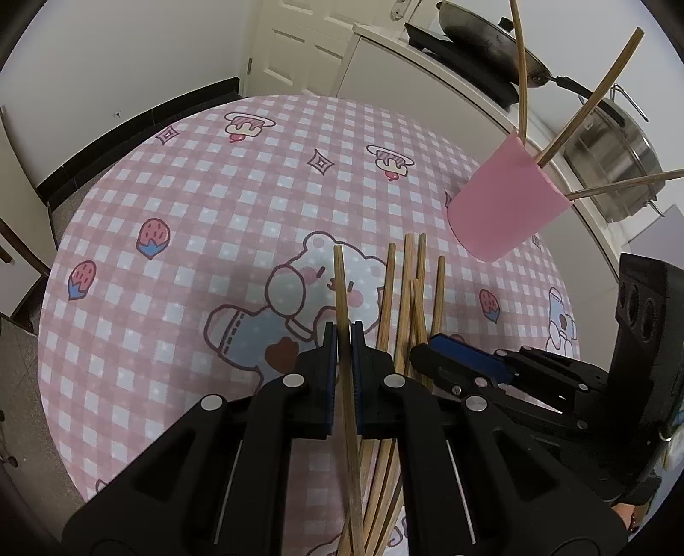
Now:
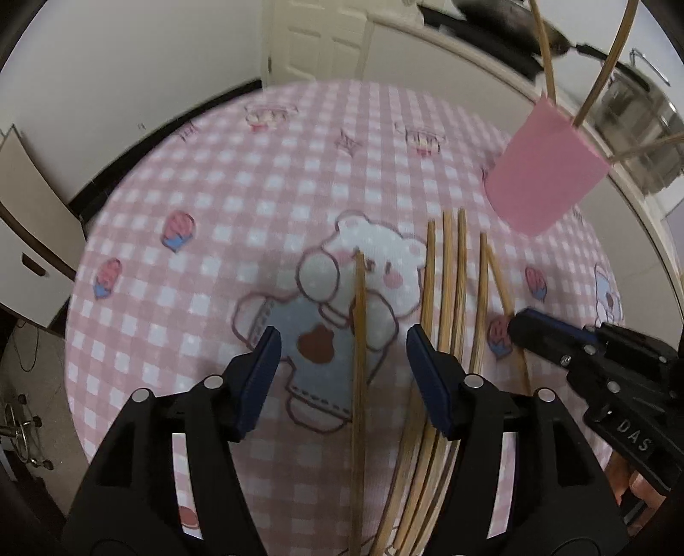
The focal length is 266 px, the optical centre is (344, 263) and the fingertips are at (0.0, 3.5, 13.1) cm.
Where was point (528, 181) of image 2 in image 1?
[489, 211]
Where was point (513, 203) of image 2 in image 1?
[473, 230]
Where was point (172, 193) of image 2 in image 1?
[148, 198]
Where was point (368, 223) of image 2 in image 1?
[334, 243]
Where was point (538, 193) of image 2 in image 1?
[498, 223]
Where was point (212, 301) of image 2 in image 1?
[186, 311]
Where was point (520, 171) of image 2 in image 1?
[482, 202]
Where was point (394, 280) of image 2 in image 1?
[355, 299]
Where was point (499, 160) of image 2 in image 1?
[464, 187]
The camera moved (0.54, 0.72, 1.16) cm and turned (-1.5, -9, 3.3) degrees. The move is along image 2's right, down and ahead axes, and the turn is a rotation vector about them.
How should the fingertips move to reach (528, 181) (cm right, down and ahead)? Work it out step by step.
Same point in image 1: (489, 211)
Lens distortion: too large to triangulate
Depth by eye ≈ 16.2 cm
Right of the camera ≈ 14.3 cm
Down from the camera ≈ -6.4 cm
Offset = (right, down, depth) − fingertips = (14.3, -6.4, 16.2) − (0.0, 3.5, 13.1) = (14.3, -9.9, 3.1) cm
Would closing now pinch that exact spot? no
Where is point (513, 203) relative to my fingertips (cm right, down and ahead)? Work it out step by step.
Same point in image 1: (473, 230)
Lens distortion: too large to triangulate
Depth by eye ≈ 18.4 cm
Right of the camera ≈ 14.1 cm
Down from the camera ≈ -5.0 cm
Offset = (right, down, depth) − fingertips = (14.1, -5.0, 18.4) − (0.0, 3.5, 13.1) = (14.1, -8.5, 5.3) cm
Would closing now pinch that exact spot? no
